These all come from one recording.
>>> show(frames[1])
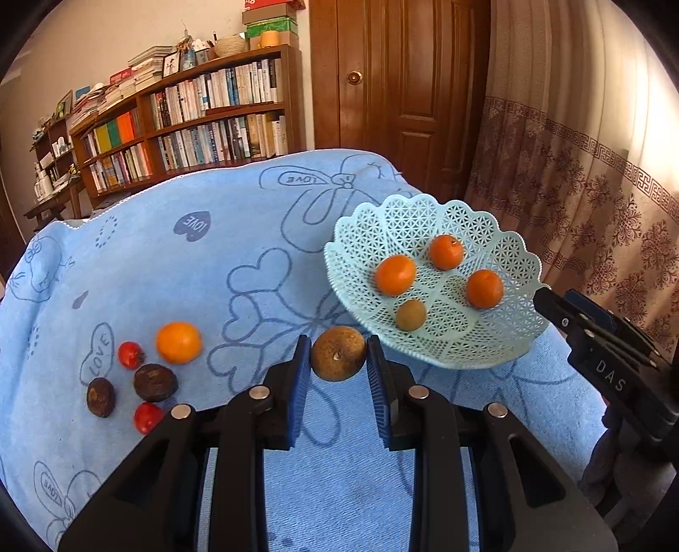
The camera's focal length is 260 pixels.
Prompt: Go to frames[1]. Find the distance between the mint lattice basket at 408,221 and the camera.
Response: It's roughly 29.1 centimeters from the lens.

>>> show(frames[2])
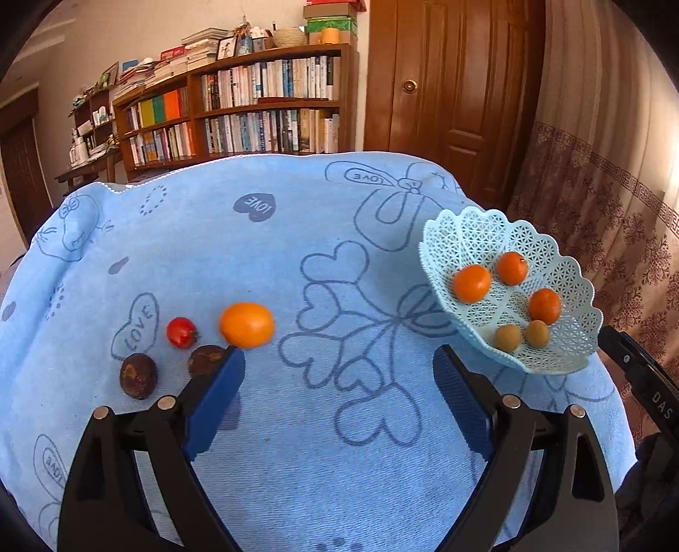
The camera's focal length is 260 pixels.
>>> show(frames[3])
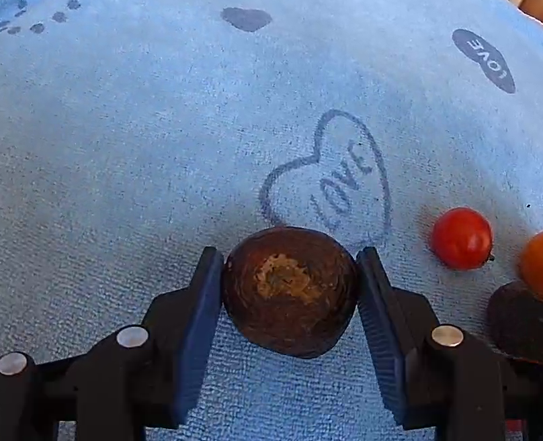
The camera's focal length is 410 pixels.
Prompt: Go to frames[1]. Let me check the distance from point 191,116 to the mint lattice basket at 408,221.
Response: Looks like 125.0 centimeters.

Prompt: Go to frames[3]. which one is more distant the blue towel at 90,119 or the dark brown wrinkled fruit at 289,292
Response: That would be the blue towel.

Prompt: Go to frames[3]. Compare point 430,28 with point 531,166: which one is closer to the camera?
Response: Point 531,166.

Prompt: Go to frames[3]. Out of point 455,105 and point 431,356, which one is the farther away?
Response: Farther: point 455,105

